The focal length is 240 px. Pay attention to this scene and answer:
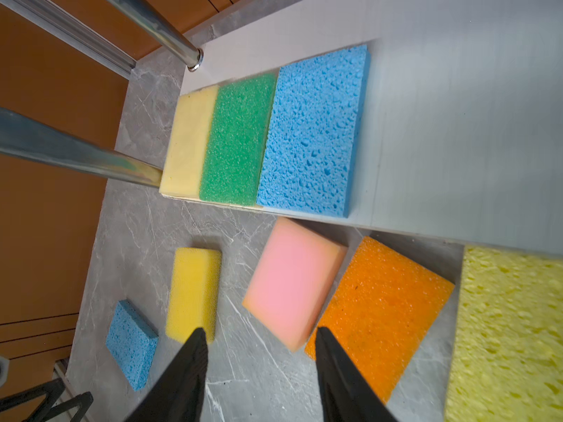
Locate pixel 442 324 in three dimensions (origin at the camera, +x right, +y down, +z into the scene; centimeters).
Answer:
(12.1, 8.1, 19.5)

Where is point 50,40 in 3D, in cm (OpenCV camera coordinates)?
(-51.8, -35.8, 47.7)

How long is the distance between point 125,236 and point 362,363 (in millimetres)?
462

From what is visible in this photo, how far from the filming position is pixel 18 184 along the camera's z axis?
44.8 centimetres

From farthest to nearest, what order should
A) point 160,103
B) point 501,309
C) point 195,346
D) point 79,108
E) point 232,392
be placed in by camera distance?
point 79,108
point 160,103
point 232,392
point 501,309
point 195,346

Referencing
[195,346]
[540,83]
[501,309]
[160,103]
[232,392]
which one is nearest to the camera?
[195,346]

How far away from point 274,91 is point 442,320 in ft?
0.73

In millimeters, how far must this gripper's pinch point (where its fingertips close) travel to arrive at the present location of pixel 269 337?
189

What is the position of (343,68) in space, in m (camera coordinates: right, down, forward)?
(0.046, -0.101, 0.182)

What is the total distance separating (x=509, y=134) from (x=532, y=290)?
0.09 m

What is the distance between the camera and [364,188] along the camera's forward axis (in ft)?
0.57

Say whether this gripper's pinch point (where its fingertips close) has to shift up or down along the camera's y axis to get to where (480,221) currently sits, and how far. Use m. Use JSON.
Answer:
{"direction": "up", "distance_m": 0.043}

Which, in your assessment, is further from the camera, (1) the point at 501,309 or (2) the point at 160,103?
(2) the point at 160,103

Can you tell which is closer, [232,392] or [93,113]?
[232,392]

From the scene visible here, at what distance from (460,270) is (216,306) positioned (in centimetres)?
25.9

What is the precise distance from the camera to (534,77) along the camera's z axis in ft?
0.46

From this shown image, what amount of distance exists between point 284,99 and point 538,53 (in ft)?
0.50

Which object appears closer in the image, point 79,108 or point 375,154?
point 375,154

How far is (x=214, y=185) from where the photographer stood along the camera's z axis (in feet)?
0.74

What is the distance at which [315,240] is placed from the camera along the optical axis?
0.732ft

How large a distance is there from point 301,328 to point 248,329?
0.09 metres

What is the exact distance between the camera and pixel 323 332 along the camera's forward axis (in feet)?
0.30

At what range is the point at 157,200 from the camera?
418mm

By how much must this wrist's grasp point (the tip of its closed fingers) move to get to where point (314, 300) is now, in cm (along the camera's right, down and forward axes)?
(3.7, 2.7, 12.1)

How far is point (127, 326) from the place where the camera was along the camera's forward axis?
14.89 inches

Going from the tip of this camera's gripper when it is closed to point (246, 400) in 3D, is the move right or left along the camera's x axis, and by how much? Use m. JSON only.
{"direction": "left", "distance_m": 0.031}

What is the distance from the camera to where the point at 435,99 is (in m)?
0.16
